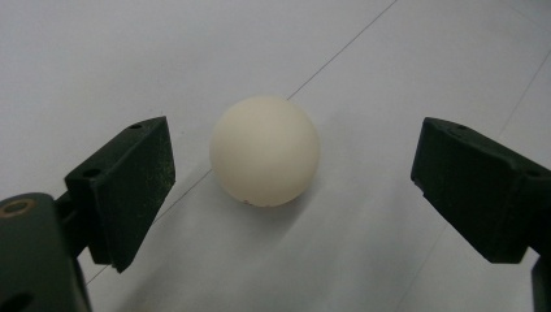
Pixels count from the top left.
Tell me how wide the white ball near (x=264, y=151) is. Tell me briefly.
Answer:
The breadth of the white ball near (x=264, y=151) is about 37 millimetres.
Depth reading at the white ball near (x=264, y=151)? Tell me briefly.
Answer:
The white ball near (x=264, y=151) has a depth from the camera of 85 millimetres.
